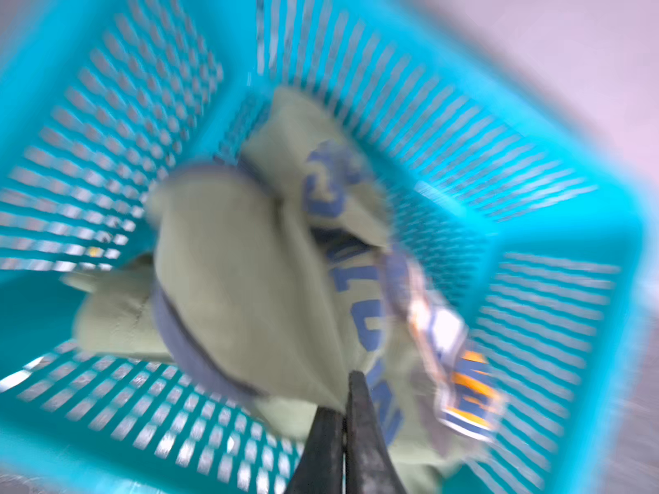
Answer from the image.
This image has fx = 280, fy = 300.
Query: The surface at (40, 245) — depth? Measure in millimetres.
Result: about 159 mm
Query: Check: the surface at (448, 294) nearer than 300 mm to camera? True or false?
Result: true
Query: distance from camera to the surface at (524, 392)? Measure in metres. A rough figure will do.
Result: about 0.20 m
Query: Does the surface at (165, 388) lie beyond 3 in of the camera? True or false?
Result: true
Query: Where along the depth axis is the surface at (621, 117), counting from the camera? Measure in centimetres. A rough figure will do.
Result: about 20 cm
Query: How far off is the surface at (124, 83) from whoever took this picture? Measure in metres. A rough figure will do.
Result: about 0.16 m
